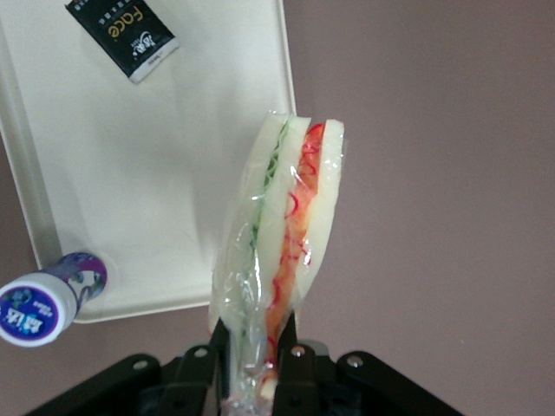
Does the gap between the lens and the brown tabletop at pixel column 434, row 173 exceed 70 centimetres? no
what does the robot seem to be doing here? picking up or moving a wrapped sandwich
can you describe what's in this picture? a black gripper is holding a clear-wrapped sandwich on white bread with red and green filling. behind it is a white tray with a black packet on it, and a small purple and white container sits at the tray's lower left corner. it's all on a plain brownish-mauve surface.
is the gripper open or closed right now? closed around the sandwich
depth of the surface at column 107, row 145 Maybe 31.7 centimetres.
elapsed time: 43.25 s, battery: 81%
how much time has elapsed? 43.25 s
